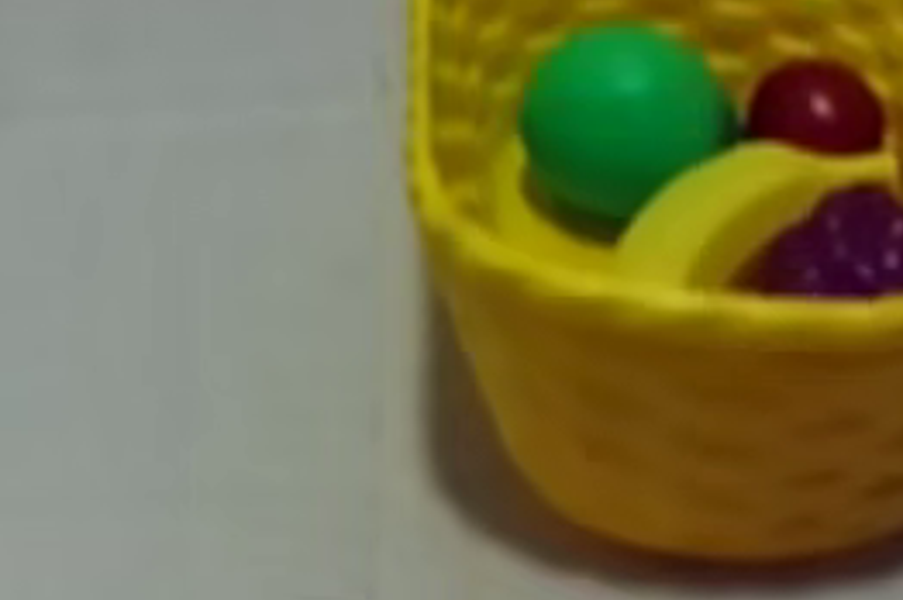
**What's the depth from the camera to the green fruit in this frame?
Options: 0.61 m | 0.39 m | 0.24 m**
0.39 m

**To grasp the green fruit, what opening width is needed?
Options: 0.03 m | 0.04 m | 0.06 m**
0.06 m

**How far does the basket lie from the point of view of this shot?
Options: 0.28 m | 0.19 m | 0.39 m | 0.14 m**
0.28 m

